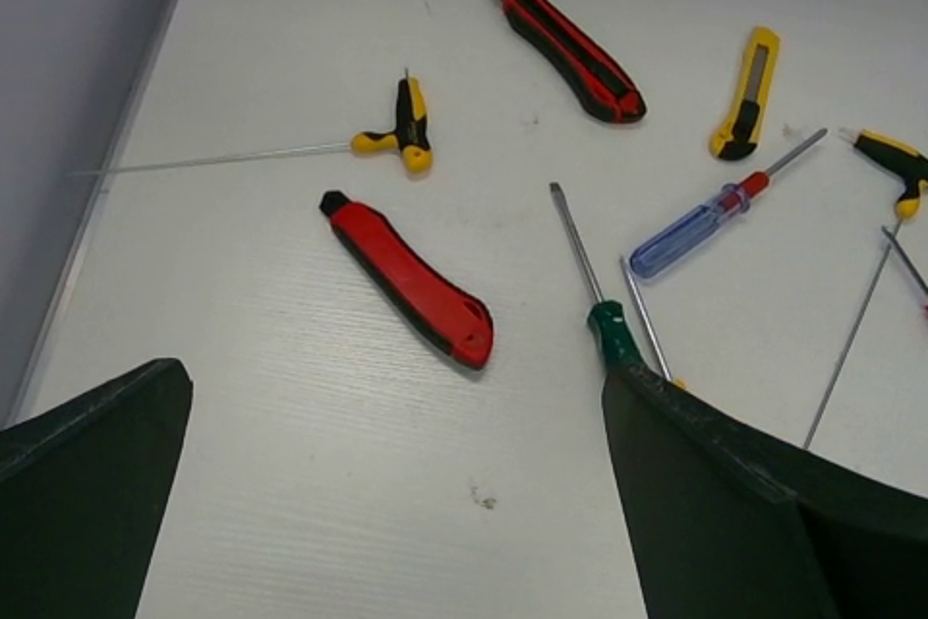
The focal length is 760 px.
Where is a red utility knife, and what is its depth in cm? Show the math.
Position in the image: (441, 312)
Opposite edges: (389, 297), (422, 259)
Apparent span = √((422 - 389)² + (297 - 259)²) = 50 px
True span ≈ 3.2 cm
Distance = focal length · true span / apparent span = 760 · 3.2 / 50 = 48.6 cm
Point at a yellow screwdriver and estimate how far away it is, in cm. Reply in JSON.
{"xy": [406, 138], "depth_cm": 52.6}
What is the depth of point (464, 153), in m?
0.540
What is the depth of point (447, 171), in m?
0.533
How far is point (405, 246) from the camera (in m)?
0.491
